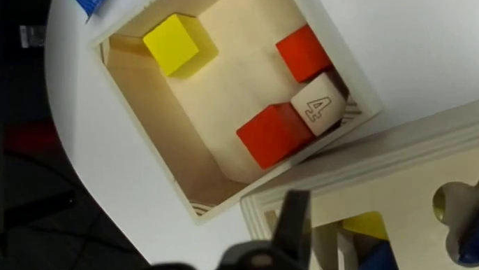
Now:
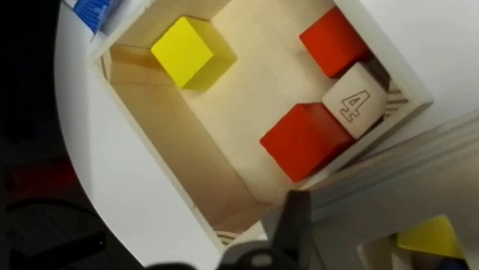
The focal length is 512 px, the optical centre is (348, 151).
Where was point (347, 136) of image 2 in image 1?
[309, 133]
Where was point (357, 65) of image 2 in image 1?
[323, 74]
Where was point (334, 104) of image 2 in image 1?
[301, 105]
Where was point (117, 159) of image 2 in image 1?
[100, 130]
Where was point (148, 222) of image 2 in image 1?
[124, 188]
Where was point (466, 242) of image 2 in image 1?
[392, 230]
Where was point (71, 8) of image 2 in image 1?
out of view
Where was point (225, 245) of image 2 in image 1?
[201, 220]
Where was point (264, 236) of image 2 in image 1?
[233, 210]
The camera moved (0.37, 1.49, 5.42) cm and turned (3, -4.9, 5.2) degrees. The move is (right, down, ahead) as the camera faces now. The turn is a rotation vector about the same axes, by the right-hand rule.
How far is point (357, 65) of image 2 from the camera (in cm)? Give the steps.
Match in image 1: (323, 74)
Lens distortion: small
Without the rotation = (323, 74) rotated by (-3, 4.9, -5.2) degrees = (361, 102)
Parallax in y = 102 − 65 = 37 px
Pixels from centre = 102 − 151 = -49 px
Depth = (focal length × move down − pixels from centre × move ahead) / parallax = (512 × 1.49 − (-49) × 5.42) / 37 = (762.88 − (-265.58)) / 37 = 1028.46 / 37 = 27.8 cm
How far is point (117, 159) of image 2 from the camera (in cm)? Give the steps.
Match in image 1: (100, 130)
Lens distortion: small
Without the rotation = (100, 130) rotated by (-3, 4.9, -5.2) degrees = (152, 177)
Parallax in x = 152 − 117 = 35 px
Pixels from centre = 152 − 348 = -196 px
Depth = (focal length × move right − pixels from centre × move ahead) / parallax = (512 × 0.37 − (-196) × 5.42) / 35 = (189.44 − (-1062.32)) / 35 = 1251.76 / 35 = 35.8 cm
